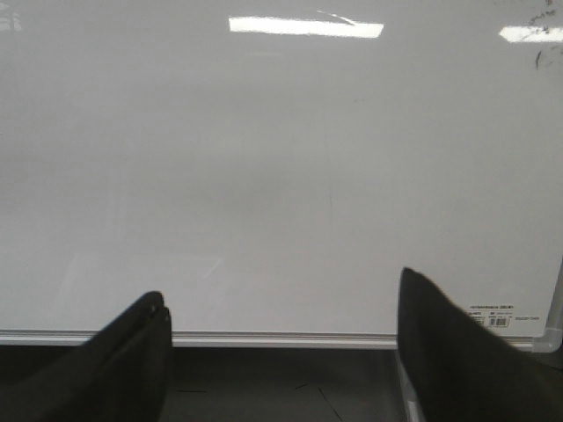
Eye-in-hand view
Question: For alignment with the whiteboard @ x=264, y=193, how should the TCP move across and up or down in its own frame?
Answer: Go 19 millimeters left and 67 millimeters down.

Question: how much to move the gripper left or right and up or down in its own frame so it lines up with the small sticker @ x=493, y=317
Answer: It's 222 millimeters right and 208 millimeters down.

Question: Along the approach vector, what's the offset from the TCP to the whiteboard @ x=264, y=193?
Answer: It's 289 millimeters.

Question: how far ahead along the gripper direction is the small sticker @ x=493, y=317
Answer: Approx. 294 millimeters.

